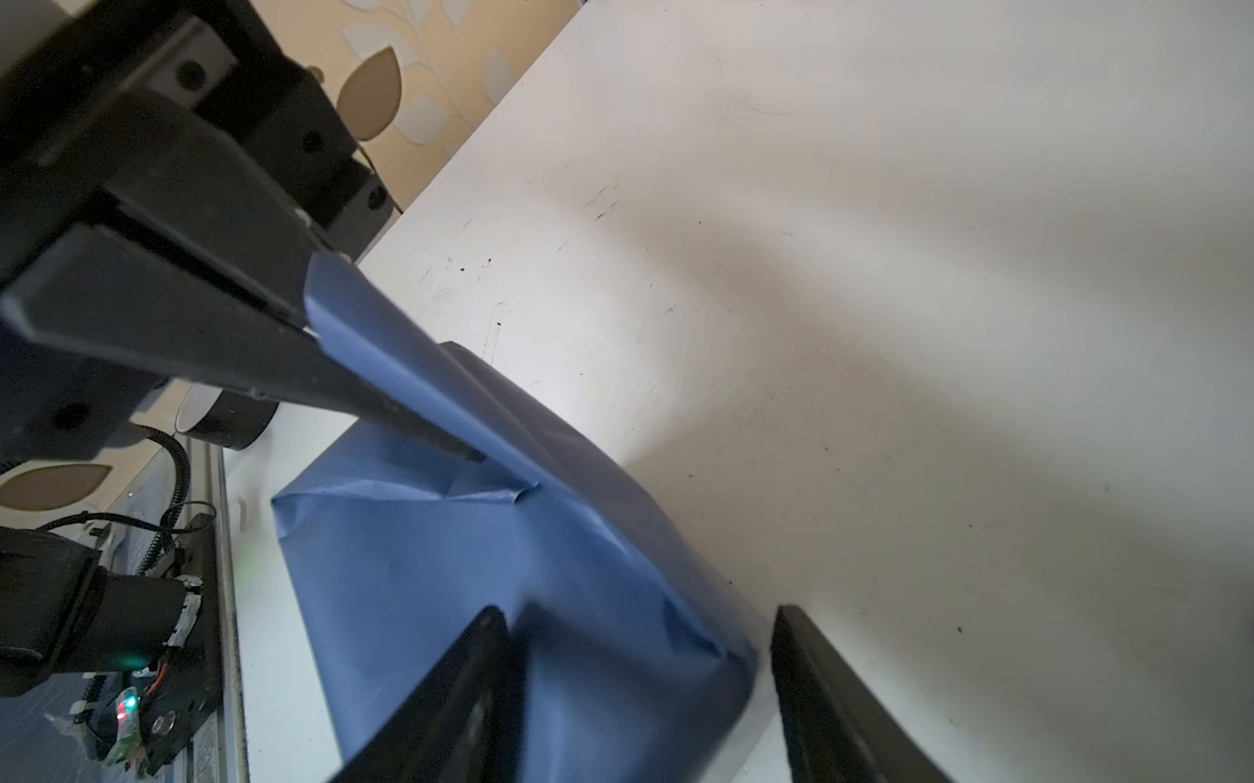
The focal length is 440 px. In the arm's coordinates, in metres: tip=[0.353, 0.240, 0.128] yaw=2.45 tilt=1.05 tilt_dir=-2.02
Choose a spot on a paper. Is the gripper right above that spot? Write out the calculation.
Paper: pixel (441, 576)
Where the gripper would land: (637, 630)
Error right in the image ≈ -0.049 m
Error up in the image ≈ 0.012 m
Image right, in the arm's axes = (cos(yaw), sin(yaw)) = (cos(2.45), sin(2.45)) = (-0.770, 0.638)
Image up, in the arm's axes = (-sin(yaw), cos(yaw)) = (-0.638, -0.770)
Move = error right * image right + error up * image up = -0.049 * (-0.770, 0.638) + 0.012 * (-0.638, -0.770) = (0.030, -0.041) m
Target = tip + move = (0.353, 0.240) + (0.030, -0.041) = (0.383, 0.199) m
Length of the move = sqrt(0.030^2 + (-0.041)^2) = 0.051 m
Lined up (within 0.02 m)? 0.051 >= 0.02, so no
